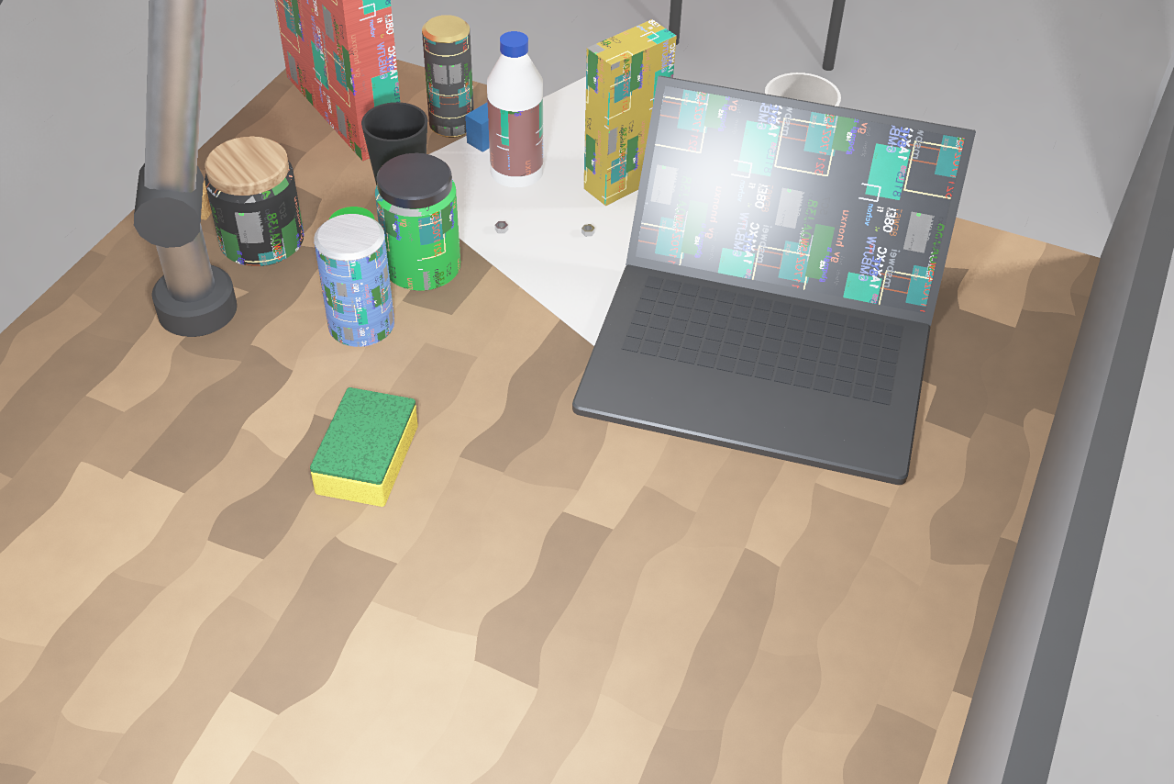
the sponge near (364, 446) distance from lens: 1.22 m
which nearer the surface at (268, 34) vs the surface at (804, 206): the surface at (804, 206)
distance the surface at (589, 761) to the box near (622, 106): 0.69 m
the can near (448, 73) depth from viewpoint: 1.53 m
